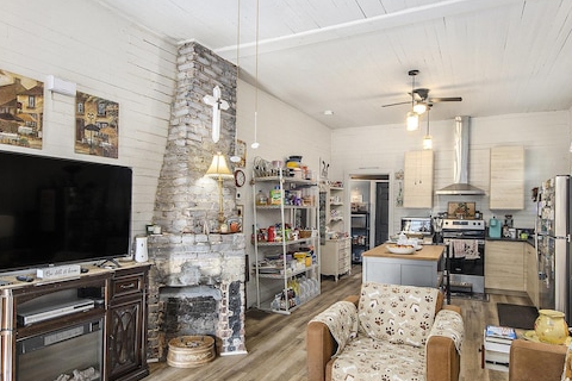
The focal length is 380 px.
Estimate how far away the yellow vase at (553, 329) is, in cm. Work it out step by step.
Edges: (551, 309), (551, 344)
True size ≈ 20.3 cm
Apparent size = 344 − 309 = 35 px
Distance from the camera = focal length × true size ÷ apparent size = 380 × 20.3 ÷ 35 = 220.4 cm
